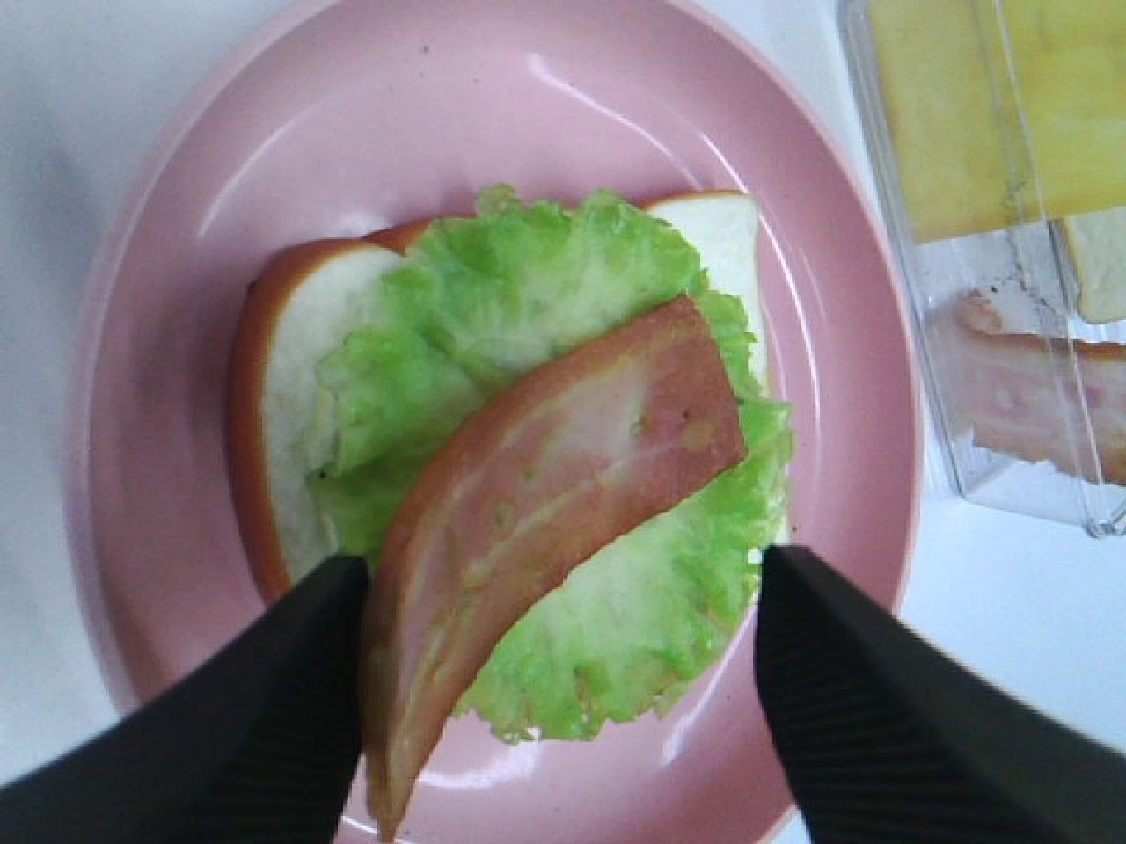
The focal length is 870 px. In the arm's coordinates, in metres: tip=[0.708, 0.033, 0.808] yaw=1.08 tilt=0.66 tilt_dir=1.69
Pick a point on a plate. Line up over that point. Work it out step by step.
Plate: at (361, 115)
Spot straight below the gripper: (505, 588)
Offset right in the picture ≈ -0.002 m
Offset up in the picture ≈ 0.086 m
Picture right, in the arm's axes = (cos(yaw), sin(yaw)) = (cos(1.08), sin(1.08)) = (0.471, 0.882)
Picture up, in the arm's axes = (-sin(yaw), cos(yaw)) = (-0.882, 0.471)
Move = offset right × picture right + offset up × picture up = -0.002 × (0.471, 0.882) + 0.086 × (-0.882, 0.471) = (-0.077, 0.039) m
Goal = tip + move = (0.708, 0.033) + (-0.077, 0.039) = (0.631, 0.072) m
Distance to move = √((-0.077)² + 0.039²) = 0.086 m
Already lined up (within 0.02 m)? 0.086 ≥ 0.02, so no
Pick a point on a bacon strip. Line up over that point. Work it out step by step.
Bacon strip: at (1023, 414)
Spot straight below the gripper: (505, 588)
Offset right in the picture ≈ 0.208 m
Offset up in the picture ≈ 0.025 m
Picture right, in the arm's axes = (cos(yaw), sin(yaw)) = (cos(1.08), sin(1.08)) = (0.471, 0.882)
Picture up, in the arm's axes = (-sin(yaw), cos(yaw)) = (-0.882, 0.471)
Move = offset right × picture right + offset up × picture up = 0.208 × (0.471, 0.882) + 0.025 × (-0.882, 0.471) = (0.076, 0.195) m
Goal = tip + move = (0.708, 0.033) + (0.076, 0.195) = (0.784, 0.228) m
Distance to move = √(0.076² + 0.195²) = 0.209 m
Already lined up (within 0.02 m)? 0.209 ≥ 0.02, so no
